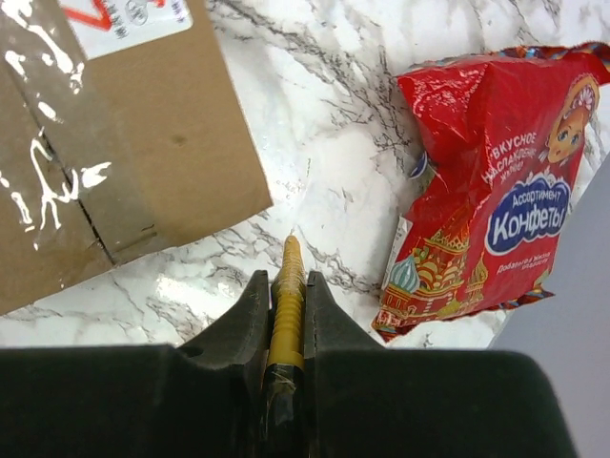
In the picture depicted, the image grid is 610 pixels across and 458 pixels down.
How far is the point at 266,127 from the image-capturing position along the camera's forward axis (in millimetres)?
261

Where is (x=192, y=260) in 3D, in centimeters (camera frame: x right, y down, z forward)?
(-8.0, 2.1, 26.0)

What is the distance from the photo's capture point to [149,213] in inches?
6.05

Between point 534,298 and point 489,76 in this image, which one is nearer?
point 489,76

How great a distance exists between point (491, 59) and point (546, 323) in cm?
30.9

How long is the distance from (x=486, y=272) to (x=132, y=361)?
0.32 m

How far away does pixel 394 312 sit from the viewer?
0.30 m

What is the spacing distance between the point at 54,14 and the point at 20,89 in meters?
0.03

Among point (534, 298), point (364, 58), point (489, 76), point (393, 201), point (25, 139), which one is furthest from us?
point (534, 298)

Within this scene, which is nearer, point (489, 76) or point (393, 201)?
point (489, 76)

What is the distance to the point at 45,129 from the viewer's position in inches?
5.25

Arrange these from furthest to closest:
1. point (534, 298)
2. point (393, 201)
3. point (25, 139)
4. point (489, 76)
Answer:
point (534, 298) → point (393, 201) → point (489, 76) → point (25, 139)

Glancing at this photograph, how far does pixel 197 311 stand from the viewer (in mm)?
269

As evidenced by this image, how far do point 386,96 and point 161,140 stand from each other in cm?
20.0

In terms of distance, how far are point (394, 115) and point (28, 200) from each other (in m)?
0.25

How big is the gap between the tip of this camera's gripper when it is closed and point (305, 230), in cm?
14.2

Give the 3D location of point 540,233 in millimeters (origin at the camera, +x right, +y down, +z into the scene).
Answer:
(203, 2, 323)

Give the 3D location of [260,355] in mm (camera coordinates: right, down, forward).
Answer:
(-11, 28, 85)

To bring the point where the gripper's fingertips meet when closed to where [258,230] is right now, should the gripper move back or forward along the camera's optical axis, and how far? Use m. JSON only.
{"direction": "forward", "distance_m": 0.126}

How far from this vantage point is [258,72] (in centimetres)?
25.1

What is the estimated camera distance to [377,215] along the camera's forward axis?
1.027 ft

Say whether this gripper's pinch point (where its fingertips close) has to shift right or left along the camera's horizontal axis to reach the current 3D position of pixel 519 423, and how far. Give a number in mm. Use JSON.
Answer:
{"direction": "right", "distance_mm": 24}

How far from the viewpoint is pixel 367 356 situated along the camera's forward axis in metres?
0.04

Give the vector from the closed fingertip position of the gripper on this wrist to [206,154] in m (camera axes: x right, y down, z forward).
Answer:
(-0.037, -0.052, 0.009)

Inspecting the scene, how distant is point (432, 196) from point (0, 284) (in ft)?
0.89

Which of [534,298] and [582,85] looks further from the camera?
[534,298]

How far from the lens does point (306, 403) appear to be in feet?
0.25
